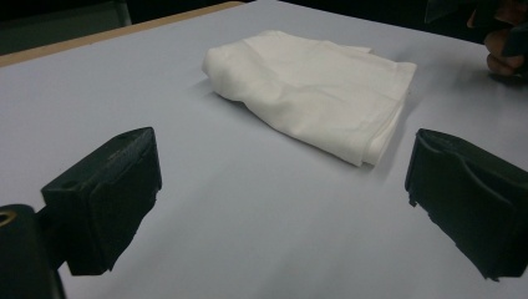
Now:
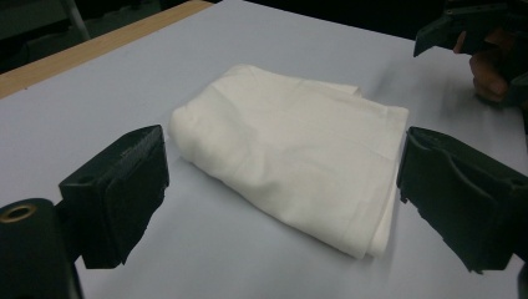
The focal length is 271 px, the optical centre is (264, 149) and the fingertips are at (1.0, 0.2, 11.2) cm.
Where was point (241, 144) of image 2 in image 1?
[262, 77]
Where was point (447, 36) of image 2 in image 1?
[458, 6]
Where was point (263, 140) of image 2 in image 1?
[282, 80]
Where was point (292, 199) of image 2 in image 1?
[302, 117]
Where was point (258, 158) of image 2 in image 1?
[276, 89]
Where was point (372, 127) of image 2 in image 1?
[382, 77]
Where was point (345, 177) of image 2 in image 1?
[351, 105]
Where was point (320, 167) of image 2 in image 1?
[330, 97]
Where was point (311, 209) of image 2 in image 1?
[319, 124]
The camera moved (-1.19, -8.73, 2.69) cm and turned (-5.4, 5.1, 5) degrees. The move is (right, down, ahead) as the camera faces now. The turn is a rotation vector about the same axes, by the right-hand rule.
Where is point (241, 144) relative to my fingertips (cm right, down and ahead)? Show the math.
Same point in image 1: (262, 77)
Lens distortion: small
Corrected for the turn = (262, 77) rotated by (5.4, -5.1, -5) degrees = (230, 50)
Parallax in y = 50 - 144 = -94 px
Pixels from centre = 50 - 149 = -99 px
Depth = (focal length × move down - pixels from centre × move ahead) / parallax = (271 × (-8.73) - (-99) × 2.69) / (-94) = (-2365.83 - (-266.31)) / (-94) = -2099.52 / (-94) = 22.3 cm
Right of the camera = (x - centre x) × depth / focal length = (241 - 264) × 22.3 / 271 = -1.9 cm
Down from the camera = (y - centre y) × depth / focal length = (144 - 149) × 22.3 / 271 = -0.4 cm
From the fingertips = (right, down, depth) - fingertips = (-1.9, -0.4, 22.3) - (1.0, 0.2, 11.2) = (-2.9, -0.6, 11.1) cm
Between the fingers? no
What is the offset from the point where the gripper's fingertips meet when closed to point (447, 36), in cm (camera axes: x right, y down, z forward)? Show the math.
Same point in image 1: (458, 6)
Lens distortion: small
Corrected for the turn = (458, 6) rotated by (5.4, -5.1, -5) degrees = (419, -35)
Parallax in y = -35 - 36 = -71 px
Pixels from centre = -35 - 149 = -184 px
Depth = (focal length × move down - pixels from centre × move ahead) / parallax = (271 × (-8.73) - (-184) × 2.69) / (-71) = (-2365.83 - (-494.96)) / (-71) = -1870.87 / (-71) = 26.4 cm
Right of the camera ≈ 18.1 cm
Down from the camera ≈ -11.2 cm
From the fingertips = (right, down, depth) - fingertips = (18.1, -11.2, 26.4) - (1.0, 0.2, 11.2) = (17.1, -11.4, 15.2) cm
Between the fingers? no
